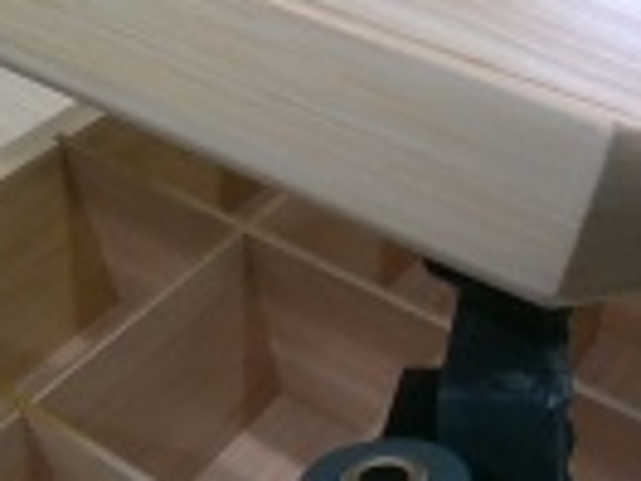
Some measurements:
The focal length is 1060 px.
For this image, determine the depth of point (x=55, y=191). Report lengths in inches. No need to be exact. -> 13 inches
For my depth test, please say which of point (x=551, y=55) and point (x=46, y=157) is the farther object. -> point (x=551, y=55)
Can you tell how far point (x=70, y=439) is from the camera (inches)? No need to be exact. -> 10 inches
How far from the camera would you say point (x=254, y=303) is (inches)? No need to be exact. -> 12 inches
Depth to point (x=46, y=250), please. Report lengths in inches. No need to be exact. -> 13 inches
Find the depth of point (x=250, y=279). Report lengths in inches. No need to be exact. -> 12 inches
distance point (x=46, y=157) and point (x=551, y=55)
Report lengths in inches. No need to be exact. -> 9 inches
